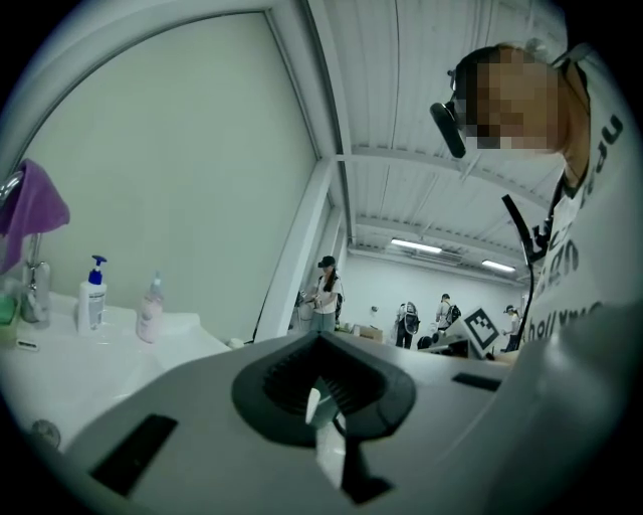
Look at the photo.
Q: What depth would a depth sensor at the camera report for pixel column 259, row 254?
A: 1.06 m
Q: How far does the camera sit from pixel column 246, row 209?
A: 0.85 m
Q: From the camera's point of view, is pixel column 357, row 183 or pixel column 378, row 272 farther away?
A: Pixel column 378, row 272
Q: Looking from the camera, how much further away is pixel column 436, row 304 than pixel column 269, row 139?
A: 2.51 m
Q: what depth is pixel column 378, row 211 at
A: 2.80 m
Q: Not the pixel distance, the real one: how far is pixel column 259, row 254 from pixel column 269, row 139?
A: 0.81 m
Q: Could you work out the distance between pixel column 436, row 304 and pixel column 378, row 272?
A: 1.85 m
